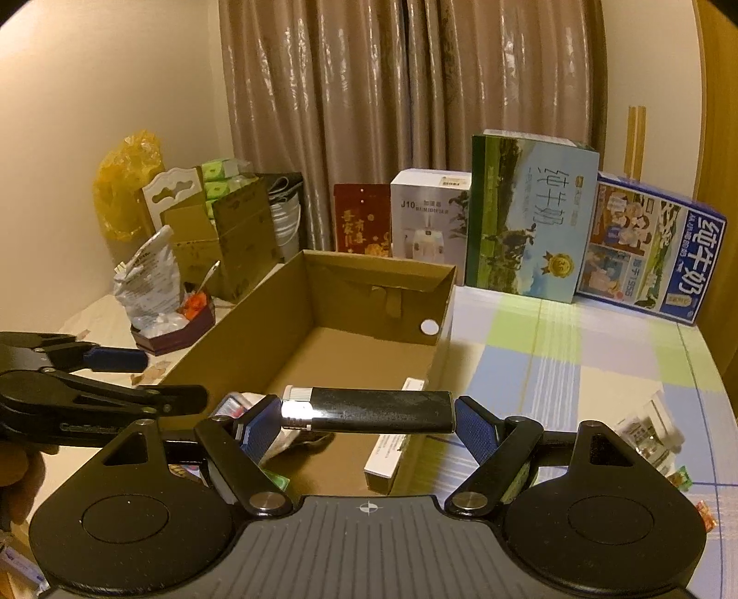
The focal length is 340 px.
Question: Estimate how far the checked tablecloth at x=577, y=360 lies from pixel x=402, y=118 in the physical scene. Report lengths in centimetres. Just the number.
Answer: 123.5

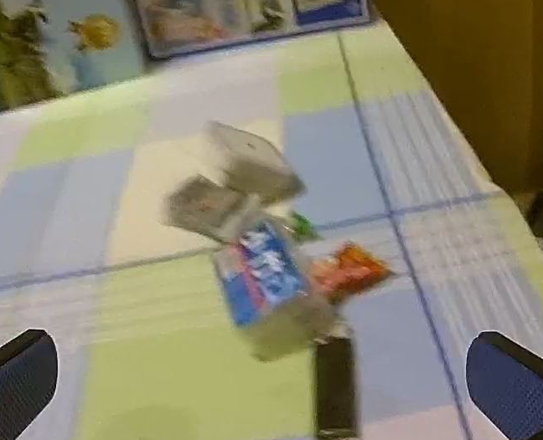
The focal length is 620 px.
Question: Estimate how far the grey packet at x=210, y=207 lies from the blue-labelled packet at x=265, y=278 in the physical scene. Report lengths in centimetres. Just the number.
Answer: 11.1

